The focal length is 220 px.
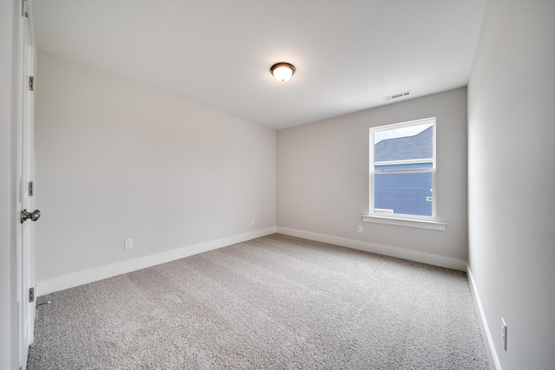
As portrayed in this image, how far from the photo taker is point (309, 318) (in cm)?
186

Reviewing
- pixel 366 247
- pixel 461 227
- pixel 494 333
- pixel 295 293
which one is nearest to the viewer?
pixel 494 333

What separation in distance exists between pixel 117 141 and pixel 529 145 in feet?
11.6

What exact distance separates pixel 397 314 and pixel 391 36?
2487mm

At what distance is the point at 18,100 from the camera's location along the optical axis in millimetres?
1122

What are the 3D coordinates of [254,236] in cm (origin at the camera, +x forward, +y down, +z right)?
(453, 110, -48)

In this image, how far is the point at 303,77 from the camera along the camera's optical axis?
2.65 meters

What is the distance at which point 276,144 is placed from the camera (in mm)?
5059

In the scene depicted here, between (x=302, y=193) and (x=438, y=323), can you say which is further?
(x=302, y=193)

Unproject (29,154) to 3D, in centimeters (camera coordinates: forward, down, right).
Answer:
(165, -23, -190)

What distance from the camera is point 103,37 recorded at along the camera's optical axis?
197 cm

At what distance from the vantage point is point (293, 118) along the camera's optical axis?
13.8 ft

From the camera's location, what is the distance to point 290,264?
3074 mm

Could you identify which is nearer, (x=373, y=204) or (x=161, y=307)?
(x=161, y=307)

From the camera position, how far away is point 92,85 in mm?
2479

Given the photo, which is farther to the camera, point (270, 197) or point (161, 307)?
point (270, 197)

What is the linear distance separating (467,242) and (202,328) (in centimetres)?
329

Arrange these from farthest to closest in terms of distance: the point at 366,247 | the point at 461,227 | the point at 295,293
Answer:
1. the point at 366,247
2. the point at 461,227
3. the point at 295,293

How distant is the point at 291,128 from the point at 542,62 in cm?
413

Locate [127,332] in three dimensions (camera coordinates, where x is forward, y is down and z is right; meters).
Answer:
(1.67, 1.14, -1.16)

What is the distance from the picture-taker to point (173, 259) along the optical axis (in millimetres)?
3178

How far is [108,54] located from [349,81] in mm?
2697

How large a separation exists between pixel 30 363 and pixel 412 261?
4.04m
